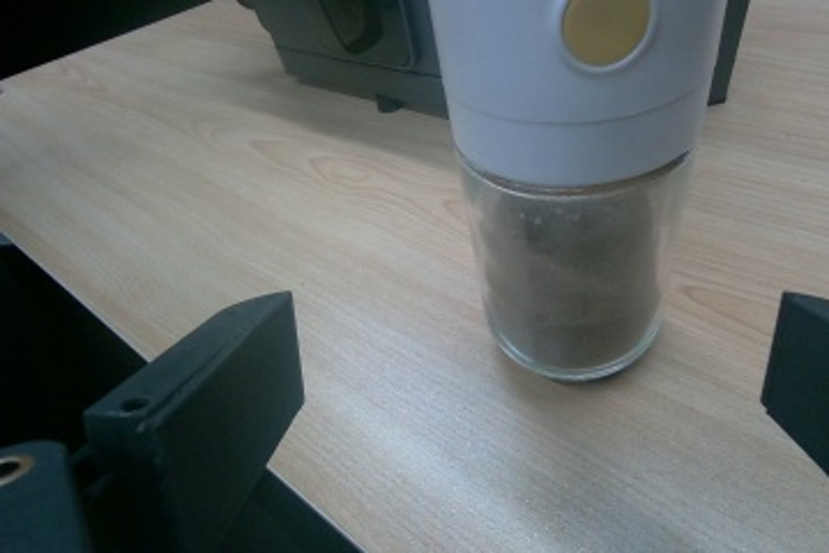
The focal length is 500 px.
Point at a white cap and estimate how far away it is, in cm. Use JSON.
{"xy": [579, 74], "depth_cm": 8.5}
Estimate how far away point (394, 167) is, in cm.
27.2
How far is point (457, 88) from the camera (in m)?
0.101
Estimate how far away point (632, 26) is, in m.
0.079
